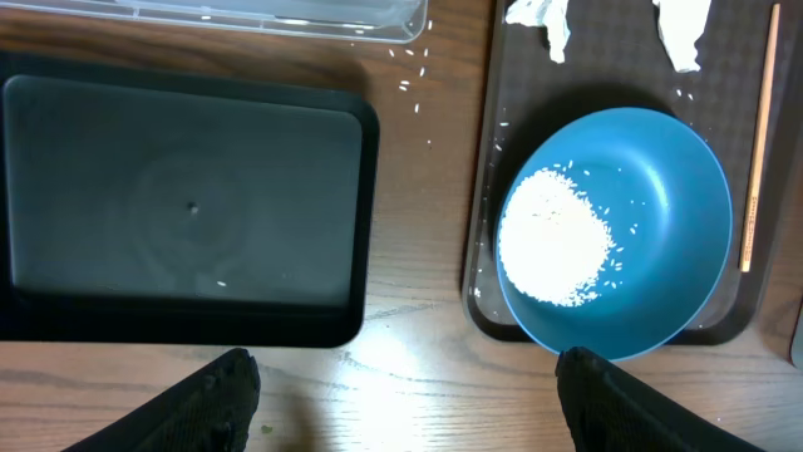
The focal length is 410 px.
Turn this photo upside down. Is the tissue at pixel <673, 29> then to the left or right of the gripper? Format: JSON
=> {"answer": "left"}
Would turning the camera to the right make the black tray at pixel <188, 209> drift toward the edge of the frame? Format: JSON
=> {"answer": "yes"}
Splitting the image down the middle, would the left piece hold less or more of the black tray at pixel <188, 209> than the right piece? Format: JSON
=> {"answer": "more"}
